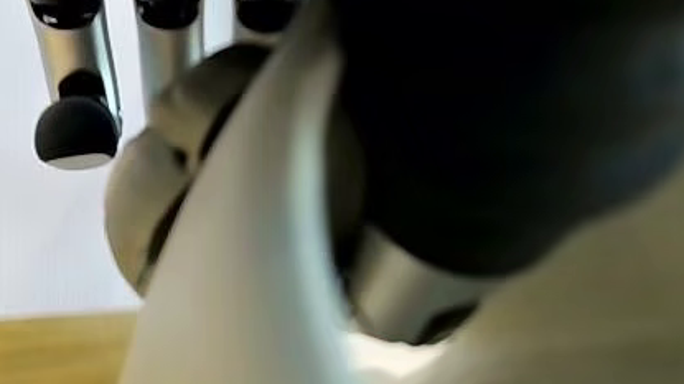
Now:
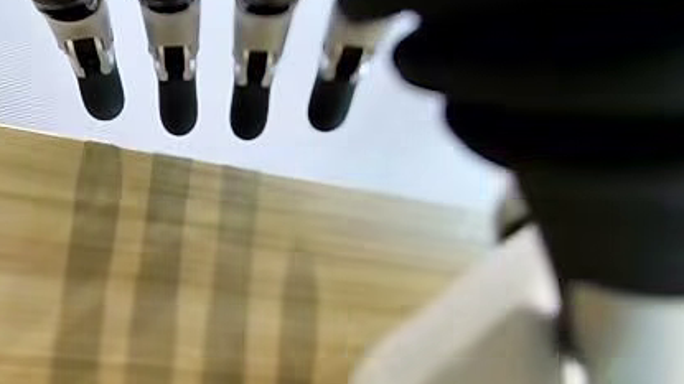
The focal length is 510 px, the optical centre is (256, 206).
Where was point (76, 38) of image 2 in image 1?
on the gripper
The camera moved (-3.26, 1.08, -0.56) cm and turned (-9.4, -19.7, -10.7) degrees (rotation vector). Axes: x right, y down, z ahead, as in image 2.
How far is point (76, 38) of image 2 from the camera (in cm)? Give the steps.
Match in image 1: it moves with the camera, so can't triangulate
Depth ≈ 12.2 cm
